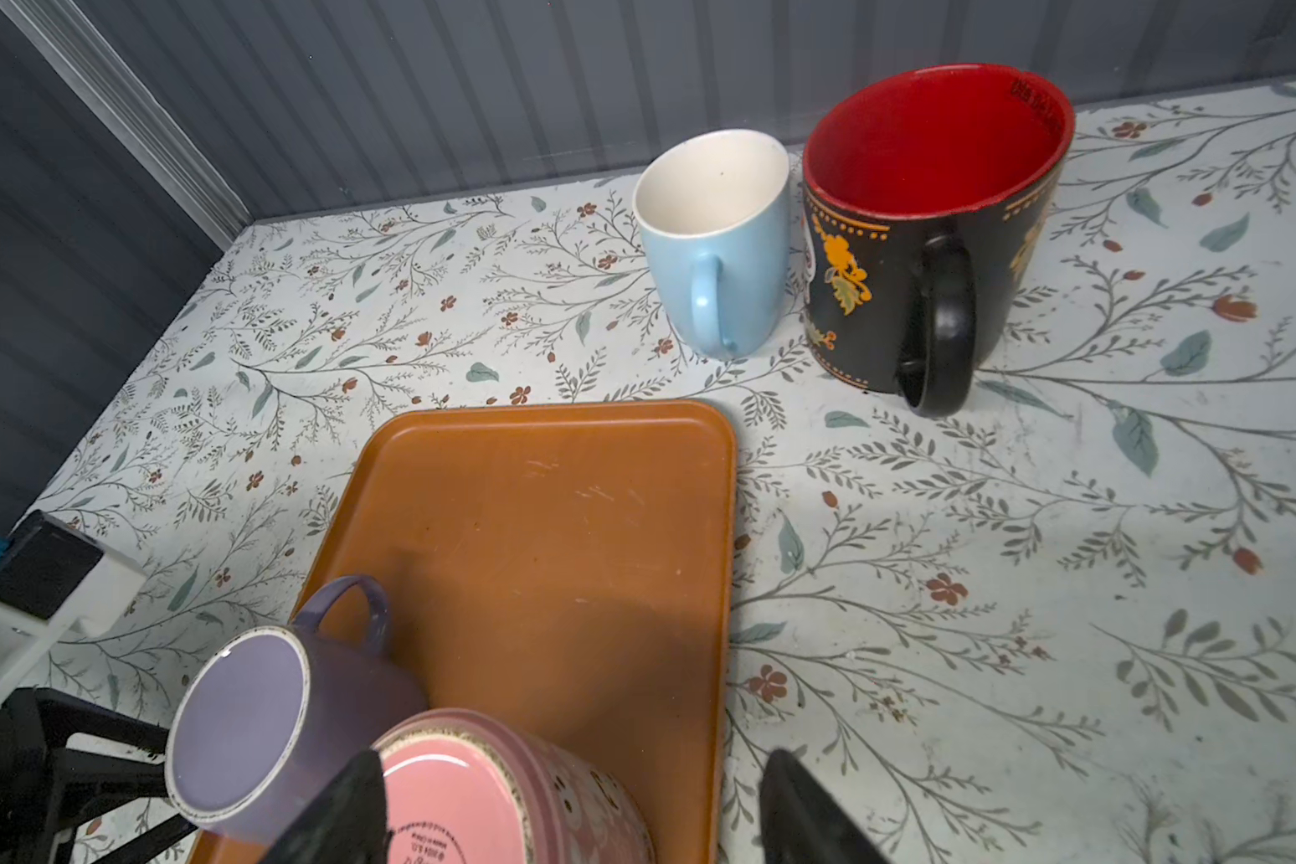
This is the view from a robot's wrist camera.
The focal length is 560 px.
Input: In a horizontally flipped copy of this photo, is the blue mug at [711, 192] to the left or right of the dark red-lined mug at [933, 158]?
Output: Right.
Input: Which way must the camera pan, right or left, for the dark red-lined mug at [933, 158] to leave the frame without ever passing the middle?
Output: Left.
